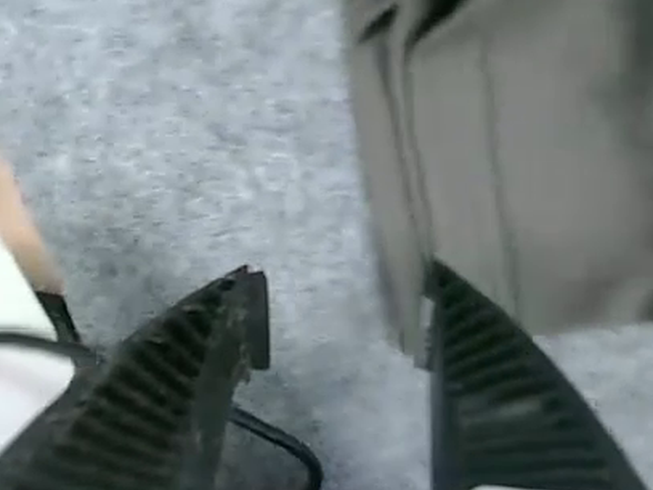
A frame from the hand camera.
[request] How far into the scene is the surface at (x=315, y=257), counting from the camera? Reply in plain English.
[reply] Relative to the camera, the surface at (x=315, y=257) sits at a depth of 18 centimeters.
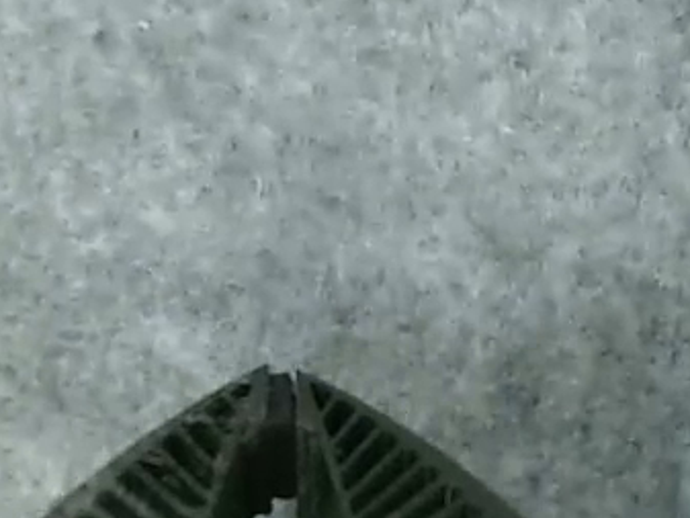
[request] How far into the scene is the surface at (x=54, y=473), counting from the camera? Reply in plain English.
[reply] Relative to the camera, the surface at (x=54, y=473) sits at a depth of 13 centimeters.
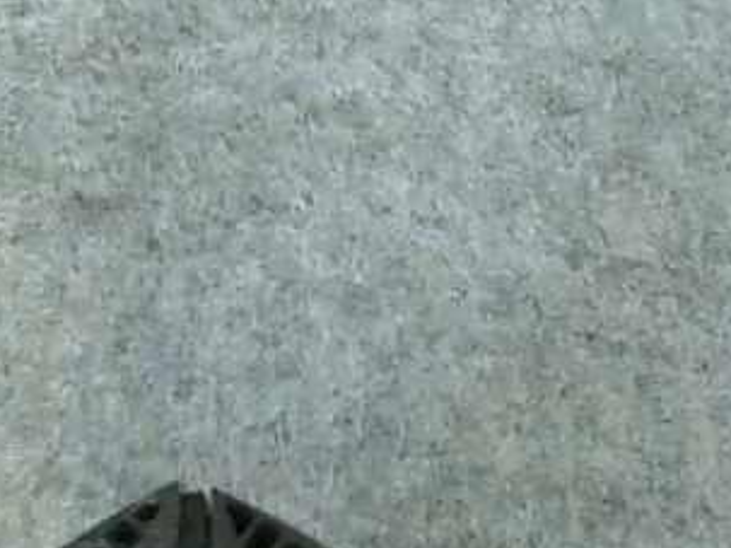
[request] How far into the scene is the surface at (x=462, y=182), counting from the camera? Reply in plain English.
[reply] Relative to the camera, the surface at (x=462, y=182) sits at a depth of 23 centimeters.
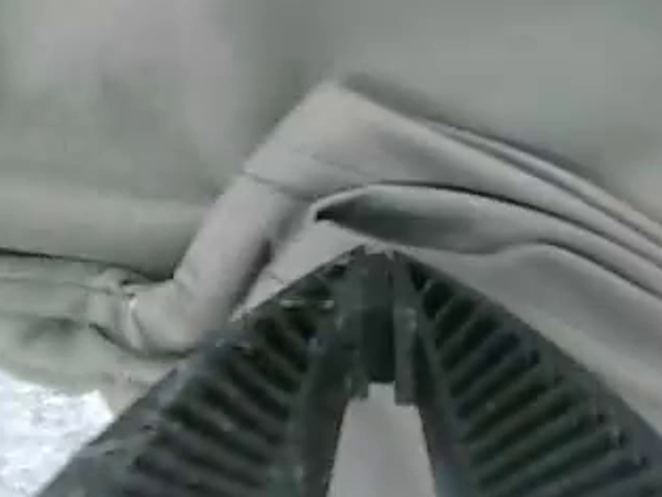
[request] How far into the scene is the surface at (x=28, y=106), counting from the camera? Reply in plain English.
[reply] Relative to the camera, the surface at (x=28, y=106) sits at a depth of 16 centimeters.
